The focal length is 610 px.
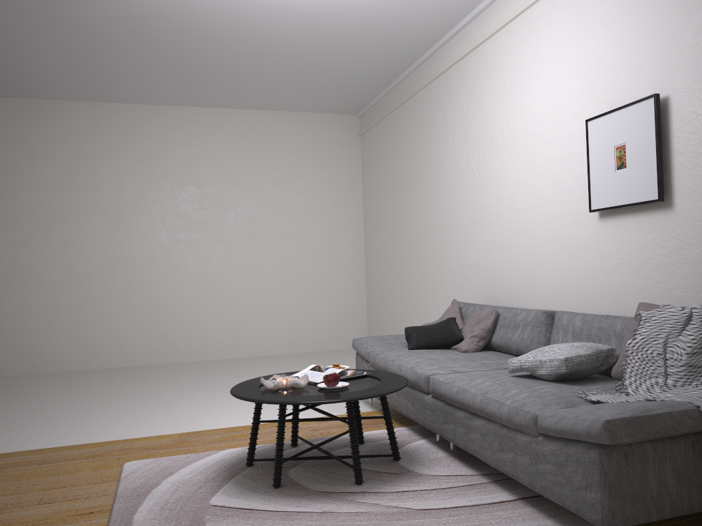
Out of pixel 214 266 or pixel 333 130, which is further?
pixel 333 130

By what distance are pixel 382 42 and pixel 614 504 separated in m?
4.75

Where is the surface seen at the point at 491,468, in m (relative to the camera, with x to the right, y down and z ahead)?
(0.59, 1.04, 3.06)

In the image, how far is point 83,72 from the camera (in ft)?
20.6

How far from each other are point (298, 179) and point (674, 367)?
6206 millimetres

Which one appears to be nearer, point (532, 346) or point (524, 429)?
point (524, 429)

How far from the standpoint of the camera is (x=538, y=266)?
14.5 feet

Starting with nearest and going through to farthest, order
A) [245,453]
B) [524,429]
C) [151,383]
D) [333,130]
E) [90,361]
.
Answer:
1. [524,429]
2. [245,453]
3. [151,383]
4. [90,361]
5. [333,130]

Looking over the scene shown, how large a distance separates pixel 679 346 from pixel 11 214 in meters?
7.12

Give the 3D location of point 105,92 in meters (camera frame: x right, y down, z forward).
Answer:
(-3.11, -1.97, 6.98)

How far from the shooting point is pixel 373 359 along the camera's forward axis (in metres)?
4.38

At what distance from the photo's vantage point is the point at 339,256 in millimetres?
8243

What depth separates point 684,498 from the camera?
219 centimetres

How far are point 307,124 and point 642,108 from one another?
5.48m

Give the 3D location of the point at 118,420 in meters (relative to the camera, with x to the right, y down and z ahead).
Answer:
(-1.91, 1.17, 4.52)

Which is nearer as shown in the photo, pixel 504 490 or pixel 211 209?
pixel 504 490

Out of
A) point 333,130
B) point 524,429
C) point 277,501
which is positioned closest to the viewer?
point 524,429

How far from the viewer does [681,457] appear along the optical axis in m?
2.19

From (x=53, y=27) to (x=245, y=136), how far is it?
295 cm

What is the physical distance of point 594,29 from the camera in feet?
12.3

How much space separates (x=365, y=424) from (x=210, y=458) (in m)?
1.10

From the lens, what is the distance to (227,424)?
4.29 metres

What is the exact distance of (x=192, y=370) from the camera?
6835 millimetres
